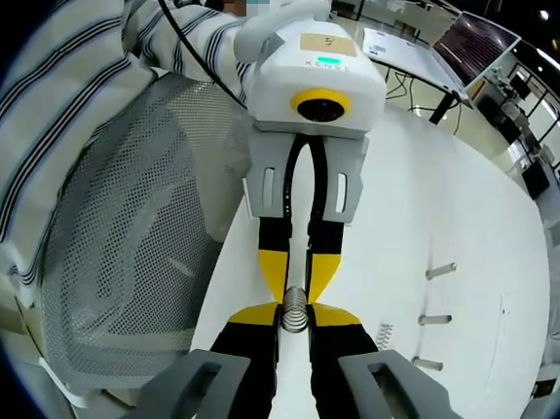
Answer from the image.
(1) Estimate the camera's range to pixel 286,140.
Solution: Around 132 mm
(2) Quick one: depth of the spring at 294,306?
Solution: Around 115 mm
(3) Compute the depth of pixel 198,265 in camera coordinates.
Solution: Around 256 mm
(4) please estimate depth for pixel 266,85
Solution: Around 77 mm
(5) Give the 3D distance separating pixel 198,265 and the spring at 294,306.
Solution: Around 185 mm
(6) Camera distance of pixel 447,153?
Solution: Around 373 mm
(7) Taking pixel 155,93 as the reference, how far behind it is pixel 389,57 in depth?
Solution: Around 127 mm
(8) how far between pixel 286,140 and pixel 389,57
Solution: Around 396 mm
